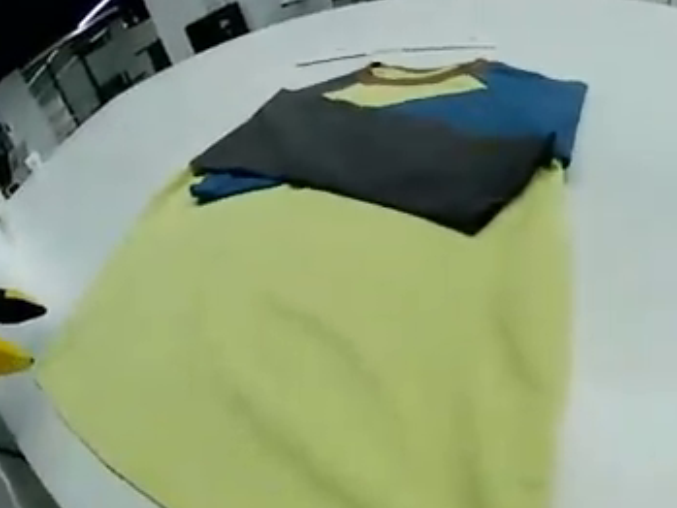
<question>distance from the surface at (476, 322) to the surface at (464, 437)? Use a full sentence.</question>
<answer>The straight-line distance between the surface at (476, 322) and the surface at (464, 437) is 5.0 centimetres.</answer>
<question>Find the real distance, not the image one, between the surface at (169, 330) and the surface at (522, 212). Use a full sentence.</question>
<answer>The segment joining the surface at (169, 330) and the surface at (522, 212) has a length of 20.6 centimetres.</answer>
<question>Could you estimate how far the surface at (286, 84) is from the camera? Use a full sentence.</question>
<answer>The z-distance from the camera to the surface at (286, 84) is 52.1 centimetres.</answer>
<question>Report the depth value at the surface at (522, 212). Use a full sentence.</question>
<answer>Relative to the camera, the surface at (522, 212) sits at a depth of 19.5 centimetres.</answer>
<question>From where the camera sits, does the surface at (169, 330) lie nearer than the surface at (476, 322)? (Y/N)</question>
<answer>N</answer>
